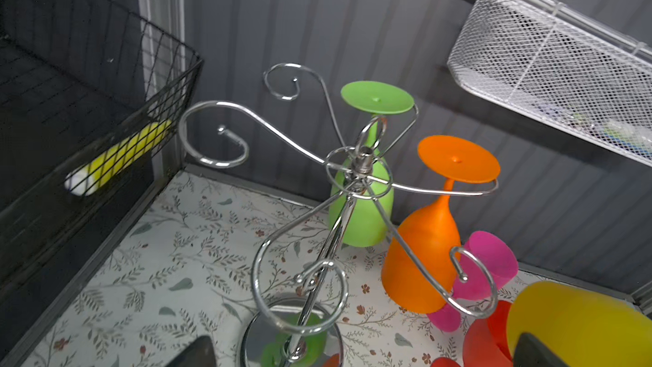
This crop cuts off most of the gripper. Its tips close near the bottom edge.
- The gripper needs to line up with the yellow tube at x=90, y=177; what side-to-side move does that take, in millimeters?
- 169 mm left
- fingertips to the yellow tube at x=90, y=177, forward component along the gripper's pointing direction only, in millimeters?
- Approximately 113 mm
